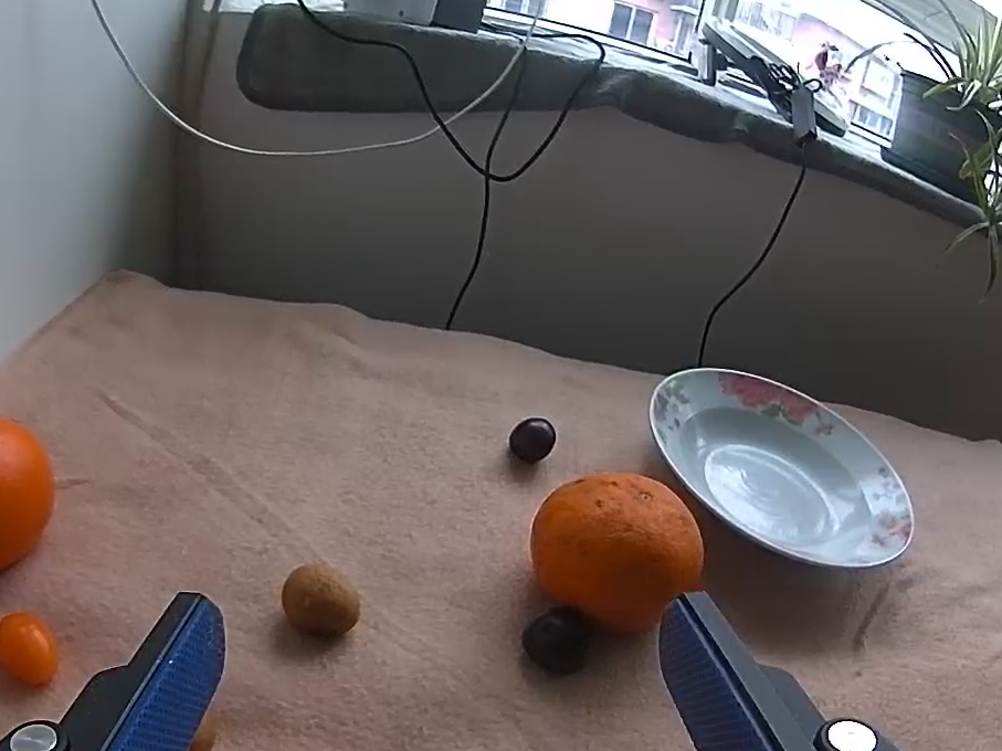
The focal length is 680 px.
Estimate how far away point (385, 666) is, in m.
0.24
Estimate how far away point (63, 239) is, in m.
0.37
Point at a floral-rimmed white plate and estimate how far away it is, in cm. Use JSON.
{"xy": [877, 482], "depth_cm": 36.4}
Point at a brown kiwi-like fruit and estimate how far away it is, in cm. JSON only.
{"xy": [323, 598], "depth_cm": 24.1}
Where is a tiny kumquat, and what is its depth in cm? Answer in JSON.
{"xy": [24, 647], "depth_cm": 19.5}
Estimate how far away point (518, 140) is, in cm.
51.4
